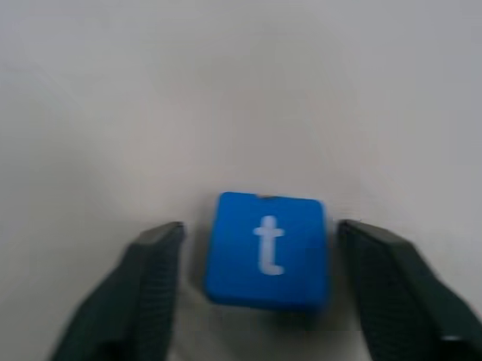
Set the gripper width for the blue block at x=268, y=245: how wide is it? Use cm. It's about 3.2 cm across.
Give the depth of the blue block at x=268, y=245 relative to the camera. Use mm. About 94 mm from the camera.
